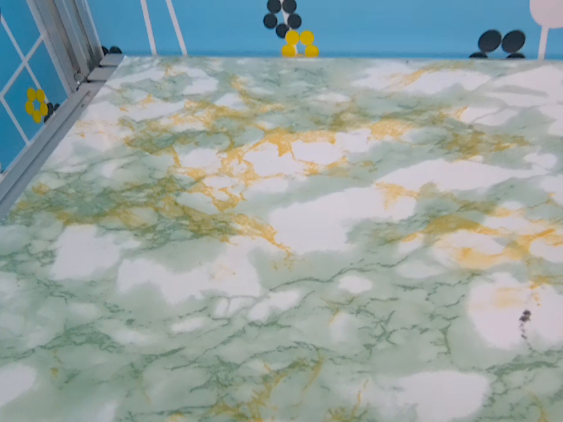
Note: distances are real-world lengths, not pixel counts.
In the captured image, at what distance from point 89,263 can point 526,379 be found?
240 millimetres

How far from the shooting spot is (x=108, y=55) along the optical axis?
483mm

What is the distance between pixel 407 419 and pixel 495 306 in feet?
0.250

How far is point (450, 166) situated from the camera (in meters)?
0.298

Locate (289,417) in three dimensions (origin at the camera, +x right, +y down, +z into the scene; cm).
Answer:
(0.4, 8.7, 19.2)

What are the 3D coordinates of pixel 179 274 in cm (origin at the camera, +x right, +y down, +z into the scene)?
(-5.9, 3.4, 25.0)

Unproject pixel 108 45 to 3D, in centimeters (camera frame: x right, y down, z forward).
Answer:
(-19.2, -17.1, 47.8)

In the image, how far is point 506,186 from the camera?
28.2 cm

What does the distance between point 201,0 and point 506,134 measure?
1.004 feet

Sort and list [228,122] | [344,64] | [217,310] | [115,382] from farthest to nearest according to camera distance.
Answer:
[344,64] > [228,122] > [217,310] > [115,382]

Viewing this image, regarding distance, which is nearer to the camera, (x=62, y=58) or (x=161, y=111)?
(x=161, y=111)

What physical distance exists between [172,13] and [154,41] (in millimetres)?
38

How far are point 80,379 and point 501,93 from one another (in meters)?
0.352

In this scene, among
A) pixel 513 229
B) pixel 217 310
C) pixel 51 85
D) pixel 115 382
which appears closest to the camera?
pixel 115 382

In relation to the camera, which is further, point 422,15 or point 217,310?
point 422,15

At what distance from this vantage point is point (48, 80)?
1.474 feet

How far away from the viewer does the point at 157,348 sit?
8.60 inches

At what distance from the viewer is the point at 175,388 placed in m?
0.204

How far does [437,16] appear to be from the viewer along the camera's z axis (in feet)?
1.371

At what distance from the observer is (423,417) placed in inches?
7.44

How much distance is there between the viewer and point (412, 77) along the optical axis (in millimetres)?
377

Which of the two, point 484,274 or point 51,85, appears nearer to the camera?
point 484,274

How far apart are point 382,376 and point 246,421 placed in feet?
0.217
